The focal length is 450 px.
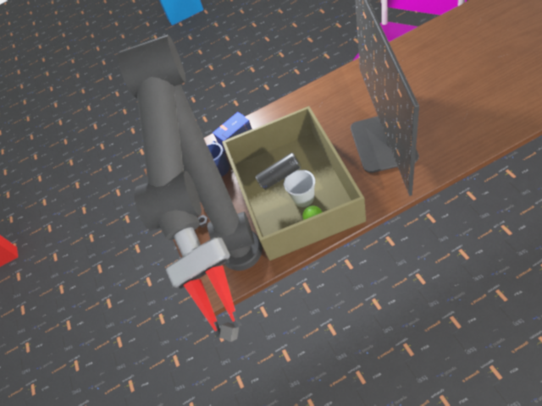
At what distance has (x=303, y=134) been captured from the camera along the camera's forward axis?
1510 millimetres

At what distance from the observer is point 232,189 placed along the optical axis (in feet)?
4.804

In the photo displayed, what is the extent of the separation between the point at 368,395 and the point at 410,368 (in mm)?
206

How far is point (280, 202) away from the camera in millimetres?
1390

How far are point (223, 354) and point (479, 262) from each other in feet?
4.084

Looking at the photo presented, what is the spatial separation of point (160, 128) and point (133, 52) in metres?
0.153

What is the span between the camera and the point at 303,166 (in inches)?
57.10

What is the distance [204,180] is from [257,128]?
1.402 feet

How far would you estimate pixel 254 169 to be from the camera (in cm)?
148.6

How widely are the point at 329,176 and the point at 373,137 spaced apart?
19.9 centimetres

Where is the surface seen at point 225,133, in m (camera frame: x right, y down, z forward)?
(-0.153, -0.236, 1.502)

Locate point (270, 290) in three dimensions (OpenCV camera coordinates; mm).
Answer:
(-3, 429, 2186)

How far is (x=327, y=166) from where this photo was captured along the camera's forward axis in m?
1.430

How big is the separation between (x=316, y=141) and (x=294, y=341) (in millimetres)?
986

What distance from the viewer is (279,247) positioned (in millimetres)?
1248

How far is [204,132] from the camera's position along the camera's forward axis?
2903mm

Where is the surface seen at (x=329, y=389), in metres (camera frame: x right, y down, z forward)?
(0.246, 0.784, 1.880)

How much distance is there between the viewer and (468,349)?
185.6 cm
